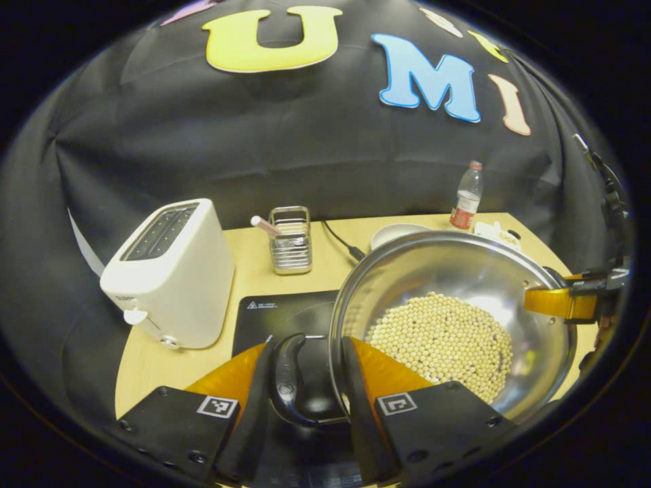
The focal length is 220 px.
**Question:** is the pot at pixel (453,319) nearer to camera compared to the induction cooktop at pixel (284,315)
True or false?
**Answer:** True.

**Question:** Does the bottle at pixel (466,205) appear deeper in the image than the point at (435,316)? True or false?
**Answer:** True.

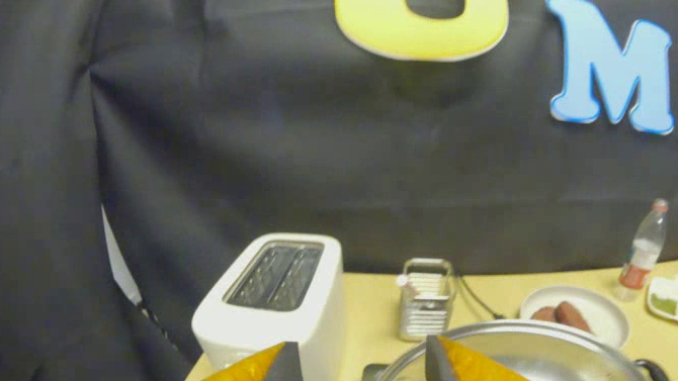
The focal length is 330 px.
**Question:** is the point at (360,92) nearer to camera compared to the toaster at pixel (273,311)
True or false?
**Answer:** False.

